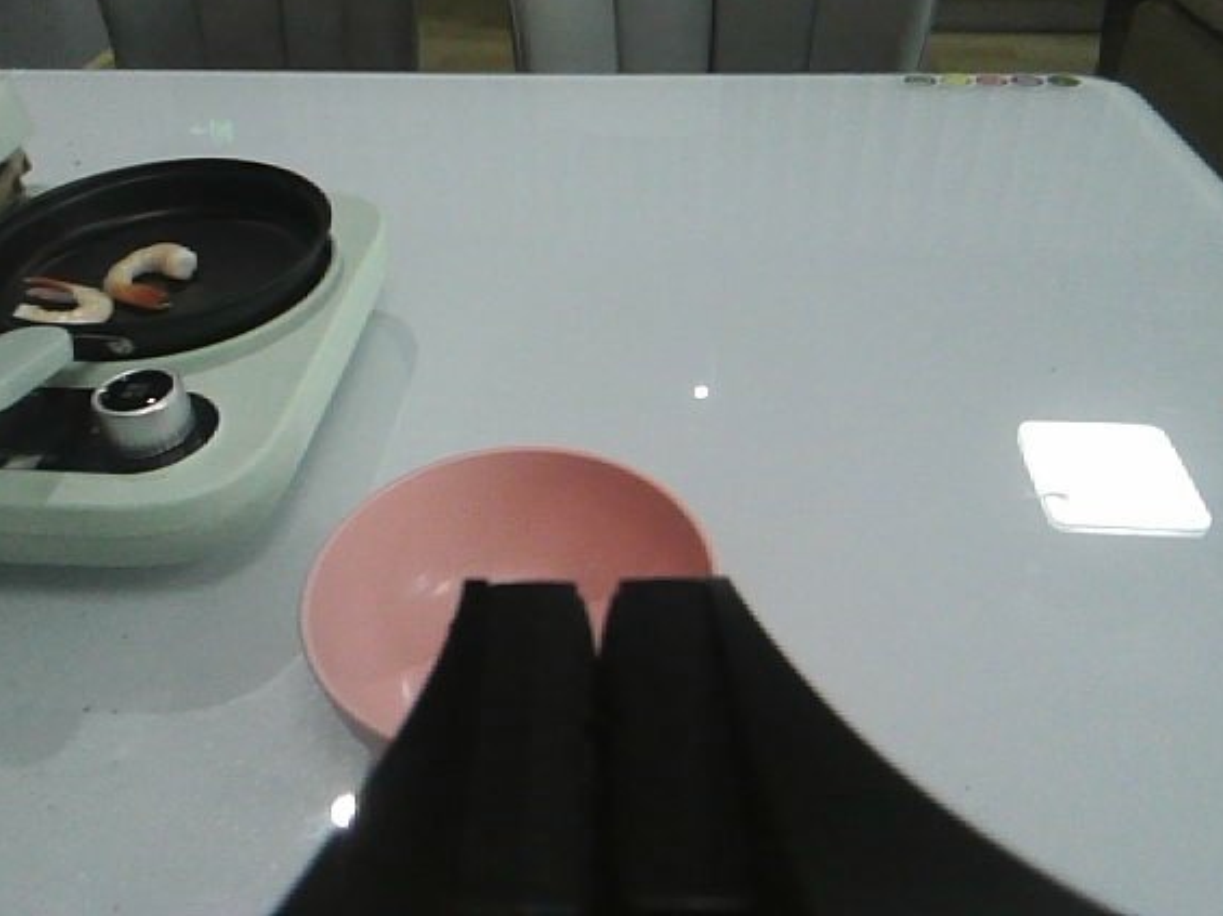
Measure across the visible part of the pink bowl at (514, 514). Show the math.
Physical size ≈ 13.0 cm
Edges: (307, 651), (653, 483)
Apparent size = √((653 - 307)² + (651 - 483)²) = 385 px
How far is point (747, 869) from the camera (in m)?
0.074
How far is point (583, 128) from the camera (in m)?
0.805
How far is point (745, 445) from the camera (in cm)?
49.2
